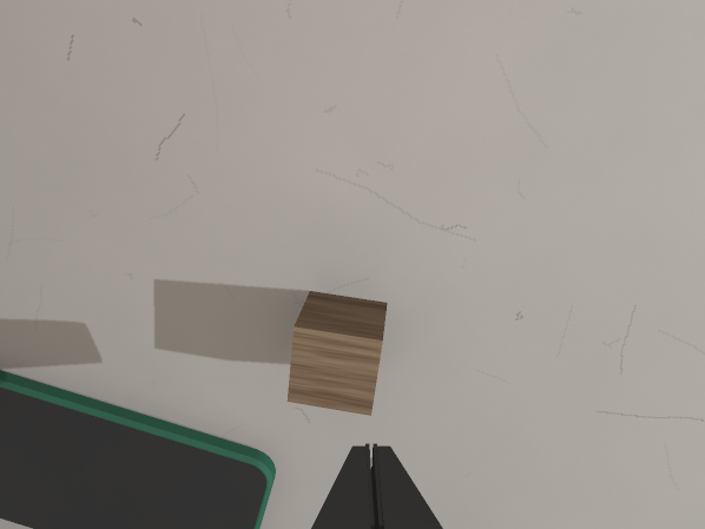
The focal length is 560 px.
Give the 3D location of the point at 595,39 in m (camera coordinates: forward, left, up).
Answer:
(0.154, -0.067, 0.062)

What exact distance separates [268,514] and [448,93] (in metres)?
0.178

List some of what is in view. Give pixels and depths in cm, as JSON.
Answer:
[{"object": "block", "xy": [336, 352], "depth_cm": 16.7}, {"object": "phone", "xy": [106, 468], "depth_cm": 21.8}]

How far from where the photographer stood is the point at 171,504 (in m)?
0.222

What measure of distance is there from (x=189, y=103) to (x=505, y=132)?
0.318 ft

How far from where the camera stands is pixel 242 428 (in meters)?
0.215

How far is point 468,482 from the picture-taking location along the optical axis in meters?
0.212

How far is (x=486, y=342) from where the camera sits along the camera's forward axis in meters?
0.191

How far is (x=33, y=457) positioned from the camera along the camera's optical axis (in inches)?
8.69

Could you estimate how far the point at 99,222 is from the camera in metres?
0.190

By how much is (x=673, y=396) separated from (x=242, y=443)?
156mm

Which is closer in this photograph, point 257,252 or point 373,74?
point 373,74

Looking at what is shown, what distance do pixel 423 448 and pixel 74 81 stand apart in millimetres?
174

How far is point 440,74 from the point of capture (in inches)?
6.36

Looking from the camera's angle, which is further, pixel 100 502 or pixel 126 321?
pixel 100 502

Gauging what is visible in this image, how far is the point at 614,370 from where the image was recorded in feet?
0.621

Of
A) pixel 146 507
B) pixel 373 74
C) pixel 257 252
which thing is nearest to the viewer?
pixel 373 74

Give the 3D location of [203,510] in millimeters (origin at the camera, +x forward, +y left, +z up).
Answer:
(221, 59, -98)
